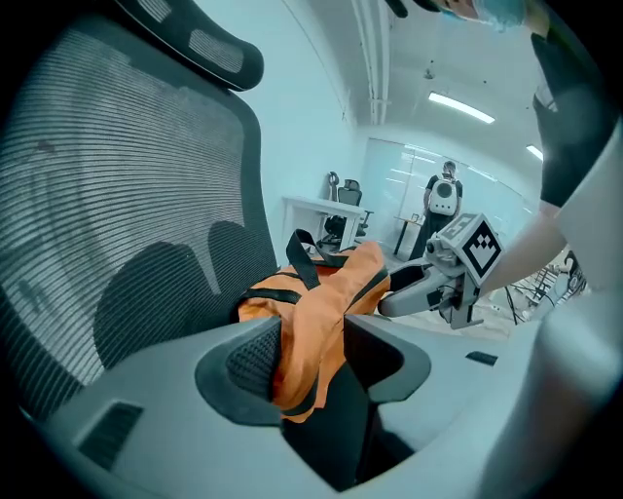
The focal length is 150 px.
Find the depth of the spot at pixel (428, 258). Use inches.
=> 8.1 in
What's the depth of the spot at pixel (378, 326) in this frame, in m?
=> 0.069 m
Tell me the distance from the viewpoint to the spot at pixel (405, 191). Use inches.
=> 119.1 in
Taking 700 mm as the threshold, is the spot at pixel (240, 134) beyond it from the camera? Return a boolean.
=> false
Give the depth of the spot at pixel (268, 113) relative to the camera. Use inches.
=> 28.0 in
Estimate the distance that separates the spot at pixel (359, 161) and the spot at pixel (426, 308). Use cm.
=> 376.6 cm
